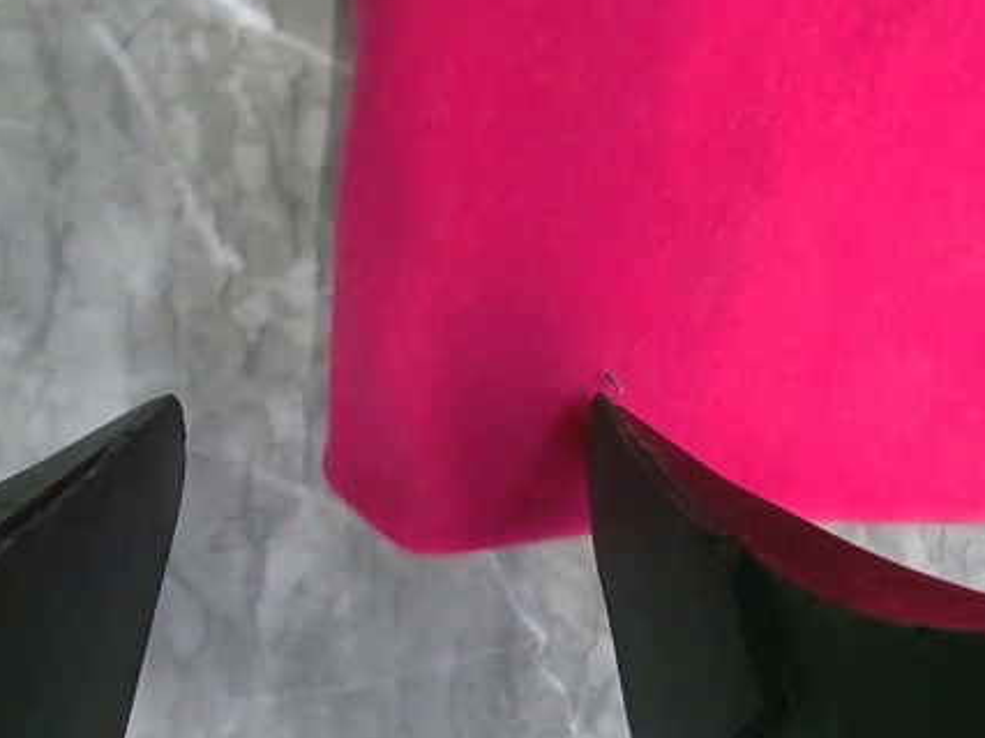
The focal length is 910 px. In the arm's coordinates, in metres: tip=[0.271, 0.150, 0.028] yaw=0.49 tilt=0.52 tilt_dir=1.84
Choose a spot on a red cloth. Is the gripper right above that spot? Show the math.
Red cloth: at (746, 81)
Going straight down, the gripper lands at: (373, 384)
Gap right in the image ≈ 0.059 m
Gap up in the image ≈ 0.053 m
Image right, in the arm's axes = (cos(yaw), sin(yaw)) = (cos(0.49), sin(0.49)) = (0.882, 0.471)
Image up, in the arm's axes = (-sin(yaw), cos(yaw)) = (-0.471, 0.882)
Move = gap right × image right + gap up × image up = 0.059 × (0.882, 0.471) + 0.053 × (-0.471, 0.882) = (0.027, 0.075) m
New position = tip + move = (0.271, 0.150) + (0.027, 0.075) = (0.298, 0.225) m
Distance to move = √(0.027² + 0.075²) = 0.080 m
Lined up (within 0.02 m)? 0.080 ≥ 0.02, so no
